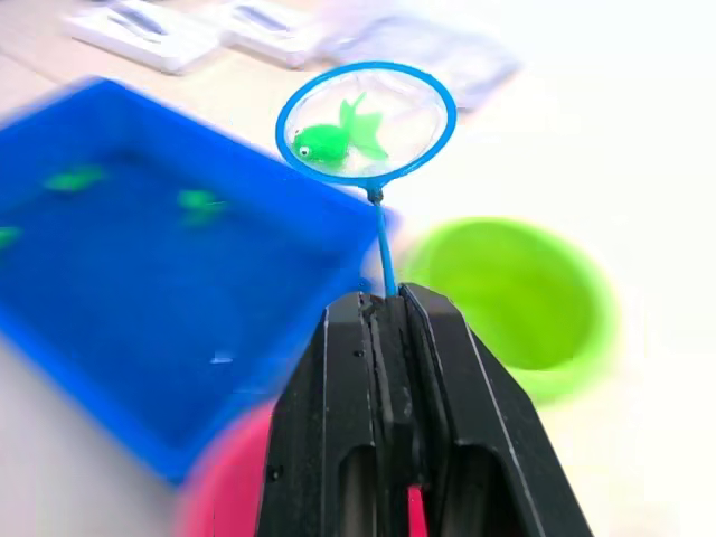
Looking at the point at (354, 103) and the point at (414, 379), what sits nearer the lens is the point at (414, 379).
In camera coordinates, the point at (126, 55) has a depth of 508 millimetres.
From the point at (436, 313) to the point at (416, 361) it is 9 millimetres.
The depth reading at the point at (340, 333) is 70 millimetres.
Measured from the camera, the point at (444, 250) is 270 millimetres away.
